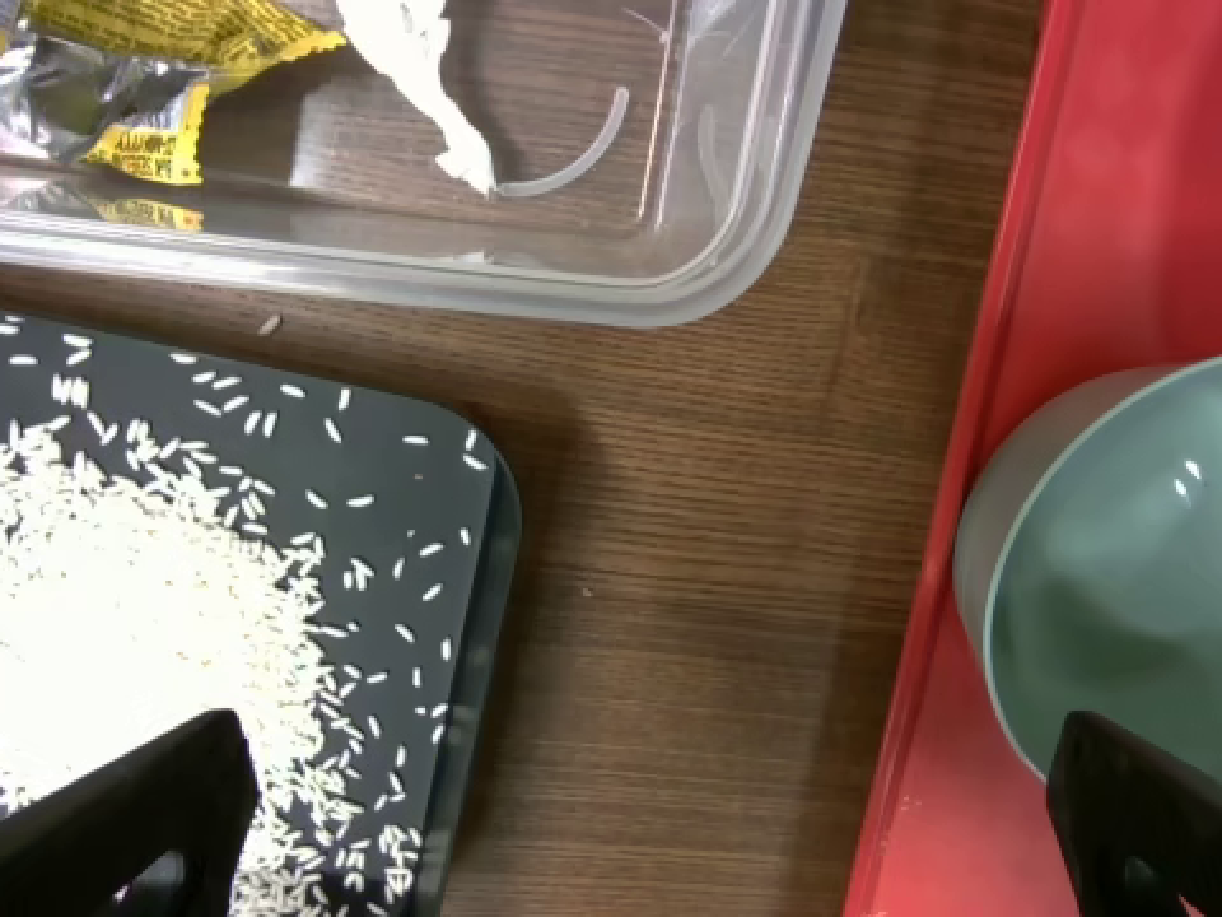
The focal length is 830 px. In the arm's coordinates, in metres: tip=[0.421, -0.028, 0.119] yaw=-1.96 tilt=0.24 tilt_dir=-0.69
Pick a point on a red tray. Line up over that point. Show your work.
Red tray: at (1174, 87)
Going straight down, the gripper lands at: (620, 477)
Gap right in the picture ≈ 0.140 m
Gap up in the picture ≈ 0.099 m
Picture right, in the arm's axes = (cos(yaw), sin(yaw)) = (cos(-1.96), sin(-1.96)) = (-0.379, -0.925)
Picture up, in the arm's axes = (-sin(yaw), cos(yaw)) = (0.925, -0.379)
Move = gap right × picture right + gap up × picture up = 0.140 × (-0.379, -0.925) + 0.099 × (0.925, -0.379) = (0.039, -0.167) m
Goal = tip + move = (0.421, -0.028) + (0.039, -0.167) = (0.460, -0.195) m
Distance to move = √(0.039² + (-0.167)²) = 0.171 m
Lined up already (within 0.02 m)? 0.171 ≥ 0.02, so no
